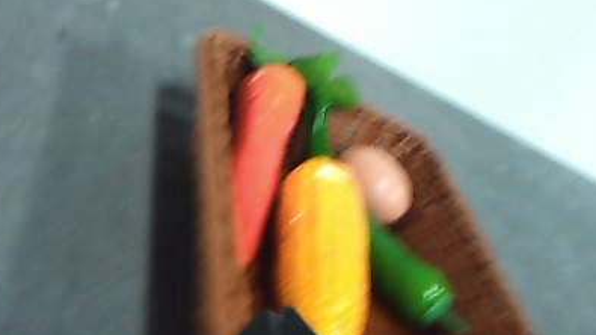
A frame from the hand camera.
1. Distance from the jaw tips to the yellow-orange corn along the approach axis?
0.191 m
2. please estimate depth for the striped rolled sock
There isn't a striped rolled sock in this view.
